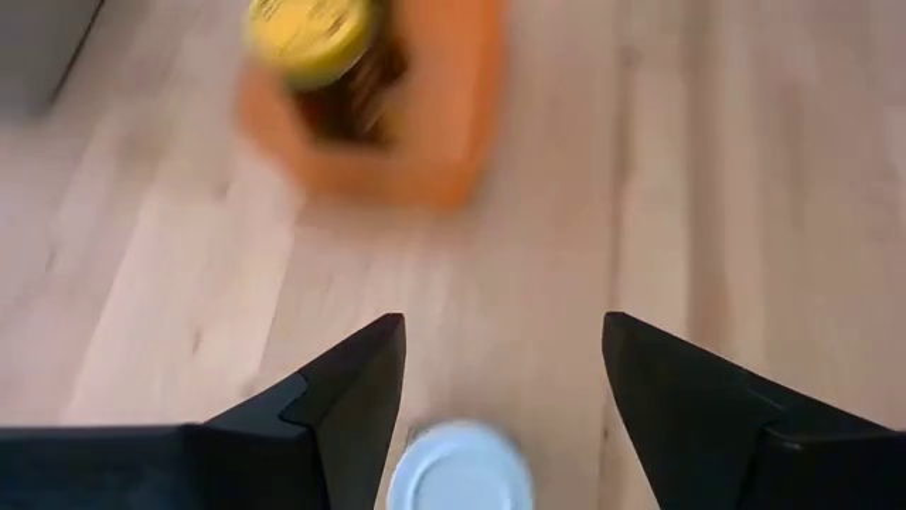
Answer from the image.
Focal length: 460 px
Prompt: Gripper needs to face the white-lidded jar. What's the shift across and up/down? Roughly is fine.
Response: Left: 0.01 m, down: 0.05 m.

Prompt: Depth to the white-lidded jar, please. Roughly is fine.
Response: 0.14 m.

